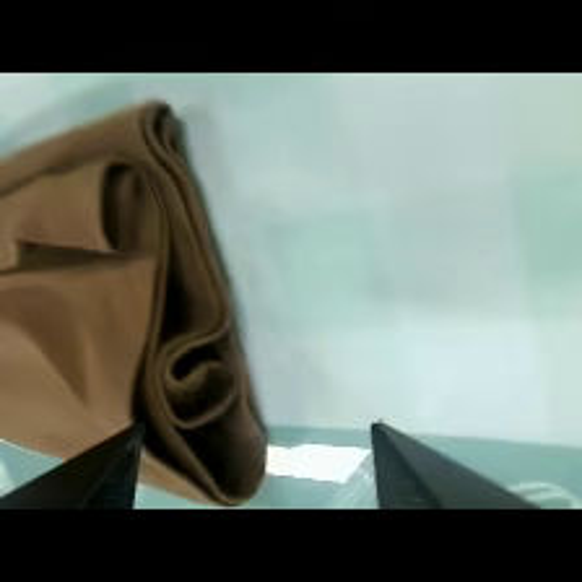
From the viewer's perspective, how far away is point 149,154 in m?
0.210

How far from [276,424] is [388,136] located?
13.6 centimetres

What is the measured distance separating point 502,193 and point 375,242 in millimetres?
42

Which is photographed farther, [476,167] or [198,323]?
[198,323]

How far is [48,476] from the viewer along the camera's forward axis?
0.483ft

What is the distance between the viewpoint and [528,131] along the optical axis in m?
0.152

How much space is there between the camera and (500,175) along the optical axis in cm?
16.1

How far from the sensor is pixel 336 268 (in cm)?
20.6

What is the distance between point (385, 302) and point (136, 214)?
0.094 metres

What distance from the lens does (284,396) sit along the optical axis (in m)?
0.250

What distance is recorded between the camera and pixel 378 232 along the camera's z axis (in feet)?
0.623

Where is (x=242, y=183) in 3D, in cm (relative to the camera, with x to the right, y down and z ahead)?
(-0.3, -5.0, 21.2)

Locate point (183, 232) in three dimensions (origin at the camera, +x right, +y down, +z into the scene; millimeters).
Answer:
(-26, -34, 219)

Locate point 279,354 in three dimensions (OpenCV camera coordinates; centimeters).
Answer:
(1.1, 1.3, 24.1)

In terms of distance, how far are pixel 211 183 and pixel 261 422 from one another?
10.8 centimetres

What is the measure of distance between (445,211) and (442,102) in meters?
0.030

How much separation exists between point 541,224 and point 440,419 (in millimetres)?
79

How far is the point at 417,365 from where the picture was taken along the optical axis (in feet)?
0.680

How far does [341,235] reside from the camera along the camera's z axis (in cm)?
19.8

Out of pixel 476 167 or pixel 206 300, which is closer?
pixel 476 167
